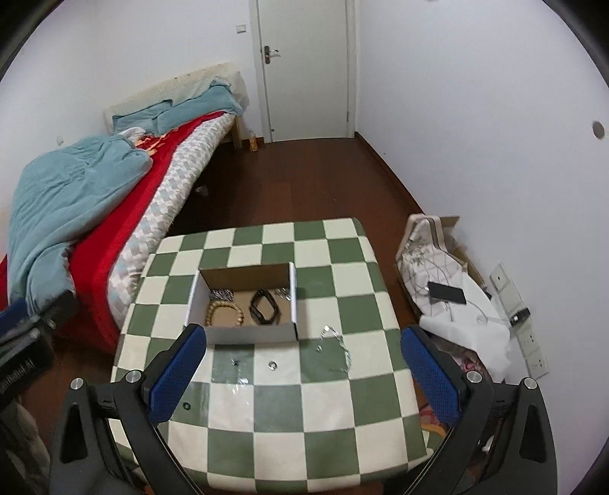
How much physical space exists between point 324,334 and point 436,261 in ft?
2.084

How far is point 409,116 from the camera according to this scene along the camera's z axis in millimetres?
1091

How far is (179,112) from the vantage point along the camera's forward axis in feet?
4.815

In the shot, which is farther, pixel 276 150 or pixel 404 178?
pixel 276 150

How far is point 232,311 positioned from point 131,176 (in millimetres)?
753

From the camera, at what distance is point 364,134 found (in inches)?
76.90

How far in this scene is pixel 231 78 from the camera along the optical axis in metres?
1.549

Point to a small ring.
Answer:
(273, 366)

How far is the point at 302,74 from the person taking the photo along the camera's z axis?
1.660 metres

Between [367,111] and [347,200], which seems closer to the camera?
[347,200]

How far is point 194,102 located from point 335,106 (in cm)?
131.7

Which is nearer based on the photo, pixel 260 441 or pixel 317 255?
pixel 260 441

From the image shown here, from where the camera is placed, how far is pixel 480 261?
737 millimetres

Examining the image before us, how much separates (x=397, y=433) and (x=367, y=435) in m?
0.048

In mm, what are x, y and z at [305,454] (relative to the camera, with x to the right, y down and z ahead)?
(3, 279, 249)

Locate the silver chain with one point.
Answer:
(335, 348)

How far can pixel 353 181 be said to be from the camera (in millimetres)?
1578

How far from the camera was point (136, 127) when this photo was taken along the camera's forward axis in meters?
1.395

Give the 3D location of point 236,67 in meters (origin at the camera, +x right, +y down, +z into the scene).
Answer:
(-0.602, -1.711, 1.526)

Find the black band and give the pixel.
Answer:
[265,307]

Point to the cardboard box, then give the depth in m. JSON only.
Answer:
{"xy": [251, 333], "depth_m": 0.345}

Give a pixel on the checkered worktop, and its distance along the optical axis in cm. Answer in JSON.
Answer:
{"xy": [354, 301], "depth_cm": 42.6}
